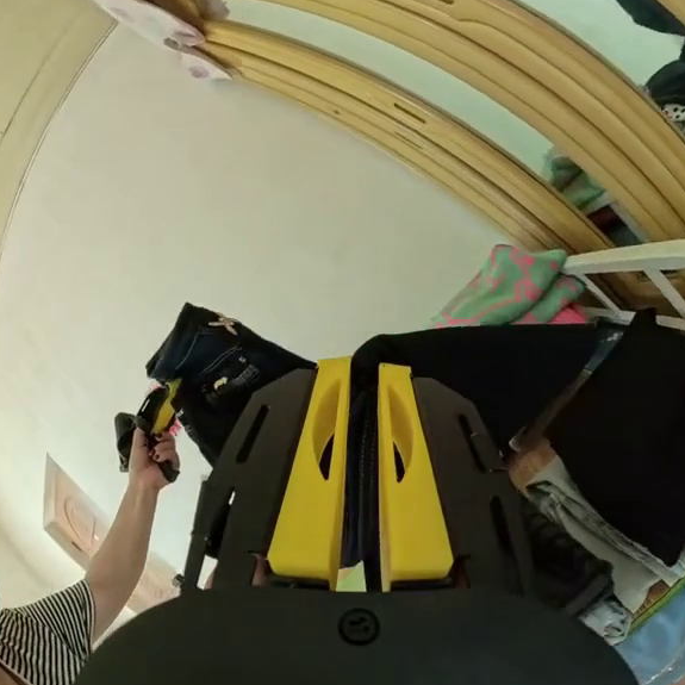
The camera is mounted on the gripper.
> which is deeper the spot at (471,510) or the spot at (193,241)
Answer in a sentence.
Between the spot at (471,510) and the spot at (193,241), the one lying at greater depth is the spot at (193,241).
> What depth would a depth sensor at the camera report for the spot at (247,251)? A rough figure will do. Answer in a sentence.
The estimated depth of the spot at (247,251) from the camera is 39 inches.
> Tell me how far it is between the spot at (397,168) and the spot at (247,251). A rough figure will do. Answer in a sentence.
In the real scene, the spot at (397,168) and the spot at (247,251) are separated by 20 inches, point to point.
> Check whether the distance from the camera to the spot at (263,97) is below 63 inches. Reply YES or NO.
YES
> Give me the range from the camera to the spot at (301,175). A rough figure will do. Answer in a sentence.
The depth of the spot at (301,175) is 37 inches.
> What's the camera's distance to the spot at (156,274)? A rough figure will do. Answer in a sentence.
Relative to the camera, the spot at (156,274) sits at a depth of 41 inches.
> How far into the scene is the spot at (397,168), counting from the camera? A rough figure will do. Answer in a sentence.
The spot at (397,168) lies at roughly 36 inches from the camera.
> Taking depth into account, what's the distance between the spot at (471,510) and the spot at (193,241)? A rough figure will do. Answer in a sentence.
From the spot at (471,510) to the spot at (193,241) it is 45 inches.
